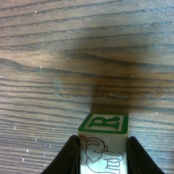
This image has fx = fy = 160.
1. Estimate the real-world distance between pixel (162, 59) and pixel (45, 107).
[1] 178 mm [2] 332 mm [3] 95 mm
3
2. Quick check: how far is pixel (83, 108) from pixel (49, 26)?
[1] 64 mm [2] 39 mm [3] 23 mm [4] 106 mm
1
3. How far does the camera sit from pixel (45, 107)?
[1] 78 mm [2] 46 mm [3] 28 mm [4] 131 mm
4
